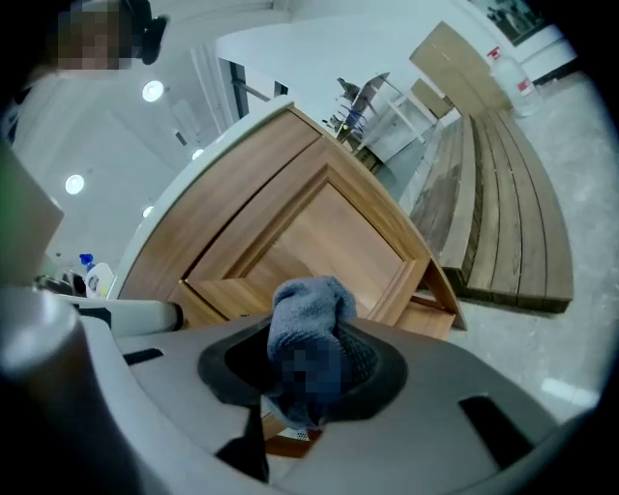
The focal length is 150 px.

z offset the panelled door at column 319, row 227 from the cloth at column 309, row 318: 5 inches
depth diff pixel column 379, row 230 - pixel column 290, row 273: 1 inch
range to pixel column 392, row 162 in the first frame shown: 59 inches
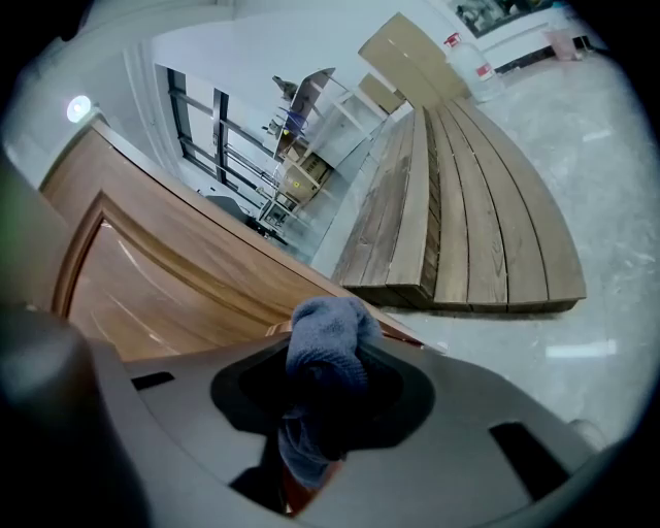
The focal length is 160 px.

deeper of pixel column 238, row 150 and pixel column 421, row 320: pixel column 238, row 150
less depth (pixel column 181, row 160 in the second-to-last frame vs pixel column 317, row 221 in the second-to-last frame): pixel column 317, row 221 in the second-to-last frame
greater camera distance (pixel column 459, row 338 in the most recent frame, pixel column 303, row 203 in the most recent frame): pixel column 303, row 203 in the most recent frame
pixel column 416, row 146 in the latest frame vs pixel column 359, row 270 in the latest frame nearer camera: pixel column 359, row 270 in the latest frame
